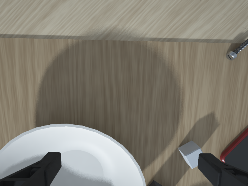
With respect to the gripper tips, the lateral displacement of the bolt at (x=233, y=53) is 134 millimeters to the right.
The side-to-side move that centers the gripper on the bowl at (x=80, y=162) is 61 millimeters to the left.
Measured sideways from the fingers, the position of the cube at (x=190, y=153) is 86 millimeters to the right.
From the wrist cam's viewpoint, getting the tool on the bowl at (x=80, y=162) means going down.
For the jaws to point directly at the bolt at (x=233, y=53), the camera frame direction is up.
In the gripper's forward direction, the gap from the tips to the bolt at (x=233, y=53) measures 88 millimeters.
